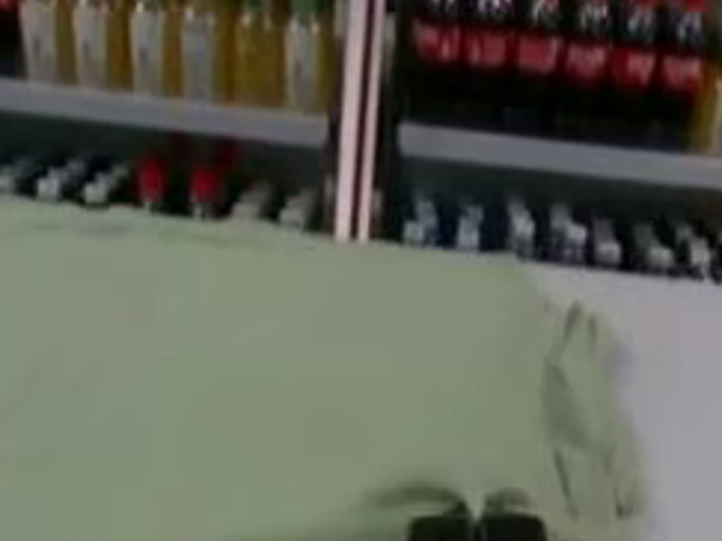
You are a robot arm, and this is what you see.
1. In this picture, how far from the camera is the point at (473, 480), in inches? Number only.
15.7
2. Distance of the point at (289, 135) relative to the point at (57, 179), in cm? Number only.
37.7
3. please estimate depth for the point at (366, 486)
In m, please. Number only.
0.388
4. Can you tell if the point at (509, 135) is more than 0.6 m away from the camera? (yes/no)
Yes
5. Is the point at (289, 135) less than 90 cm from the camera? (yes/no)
No
